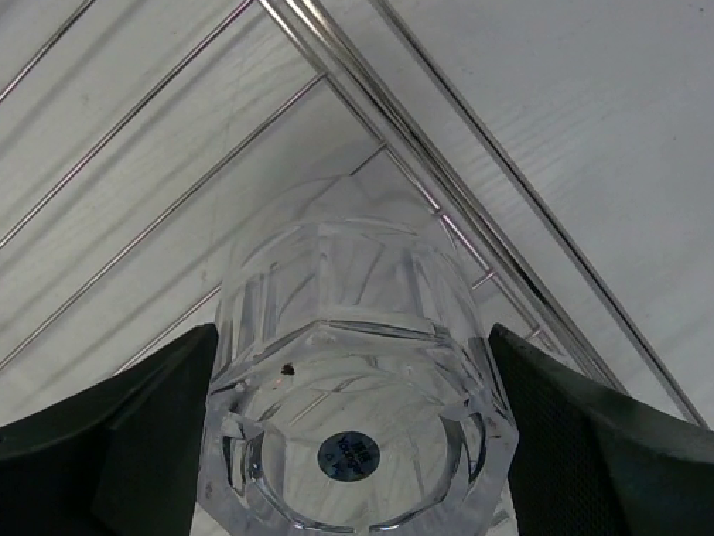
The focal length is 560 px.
Query: the depth at pixel [239, 262]? Use cm.
Result: Approximately 21.7 cm
Query: how far is it pixel [512, 368] to pixel [239, 262]
Use cm.
Result: Approximately 12.6 cm
Query: What's the 3D distance pixel [75, 301] to pixel [488, 183]? Use cm.
Result: Approximately 16.9 cm
Query: I need to know which of pixel [86, 105] and pixel [512, 368] is farther from the camera.
Result: Pixel [86, 105]
Query: what is distance of pixel [648, 355] to the camera
Use cm.
Result: Approximately 23.8 cm
Query: Let me know the depth of pixel [488, 183]. Use cm.
Result: Approximately 20.8 cm
Query: Distance between pixel [648, 355] and pixel [204, 154] please
Use cm.
Result: Approximately 20.1 cm
Query: Estimate the camera's range to pixel [204, 154]. Use cm.
Result: Approximately 20.1 cm
